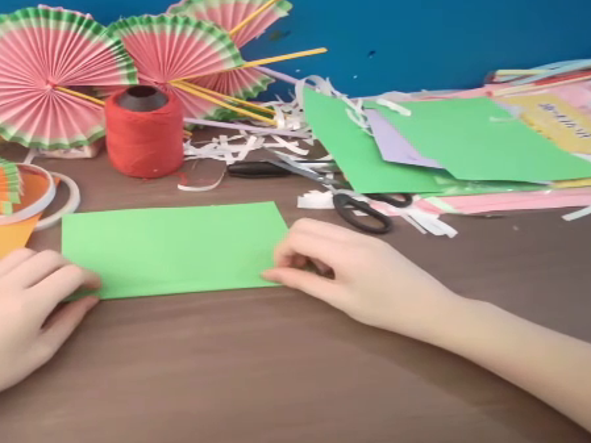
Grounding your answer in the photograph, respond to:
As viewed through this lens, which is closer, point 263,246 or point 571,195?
point 263,246

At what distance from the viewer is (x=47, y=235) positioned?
284mm

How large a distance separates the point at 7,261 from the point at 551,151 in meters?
0.487

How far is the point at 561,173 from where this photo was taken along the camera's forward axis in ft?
1.477

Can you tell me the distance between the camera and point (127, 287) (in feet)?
0.903

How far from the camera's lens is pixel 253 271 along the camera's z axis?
0.305 meters

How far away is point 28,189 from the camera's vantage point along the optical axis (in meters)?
0.287

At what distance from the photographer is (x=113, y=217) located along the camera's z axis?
0.310 meters

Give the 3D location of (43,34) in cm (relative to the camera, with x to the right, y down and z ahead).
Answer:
(-18.6, -19.0, 26.8)

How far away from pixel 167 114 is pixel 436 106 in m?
0.325

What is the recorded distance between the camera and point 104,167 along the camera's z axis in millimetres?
358

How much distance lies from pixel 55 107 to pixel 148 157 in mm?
100

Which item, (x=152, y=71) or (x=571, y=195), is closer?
(x=152, y=71)

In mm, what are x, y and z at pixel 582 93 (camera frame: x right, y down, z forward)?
(309, -194, 564)

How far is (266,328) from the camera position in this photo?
277 millimetres

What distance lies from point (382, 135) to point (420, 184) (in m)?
0.086

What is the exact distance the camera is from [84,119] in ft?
1.084

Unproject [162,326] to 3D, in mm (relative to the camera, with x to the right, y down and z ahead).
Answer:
(-83, 89, 262)

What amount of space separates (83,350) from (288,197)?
22.2 cm

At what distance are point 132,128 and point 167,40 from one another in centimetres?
10.5
